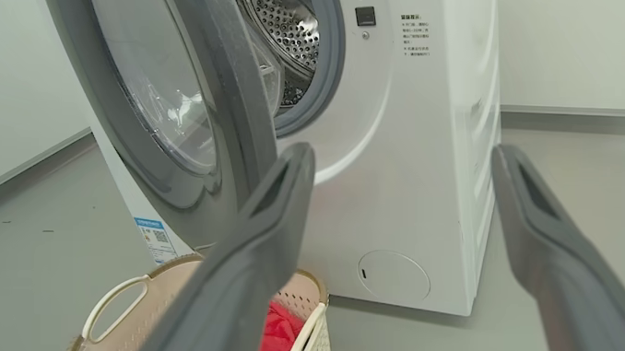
<question>I want to know how far the steel drum @ column 274, row 15 is from the camera. Answer in millimeters. A rough figure will do.</question>
<answer>I'd estimate 551 mm.</answer>
<question>Could you estimate how far the point at column 363, row 45 is from the camera? Answer in millimeters. A rough figure will do.</question>
<answer>The point at column 363, row 45 sits about 495 mm away.</answer>
<question>What depth would a depth sensor at the camera report for the point at column 437, row 162? Answer in millimeters. A rough figure will do.</question>
<answer>I'd estimate 520 mm.</answer>
<question>how far away is the point at column 363, row 45 from the steel drum @ column 274, row 15
Answer in millimeters. A rough figure will do.</question>
<answer>129 mm</answer>
<question>checking depth order, the point at column 599, row 294 or the point at column 282, row 63 nearer the camera?</question>
<answer>The point at column 599, row 294 is closest.</answer>
<question>Tell me how far into the scene the point at column 331, row 52 sits, measured from the camera. Answer in millimeters. A rough figure will do.</question>
<answer>Maybe 516 mm.</answer>
<question>Find the distance between the point at column 441, row 84 and the camera. Answer in millimeters. A rough figure will do.</question>
<answer>I'd say 464 mm.</answer>
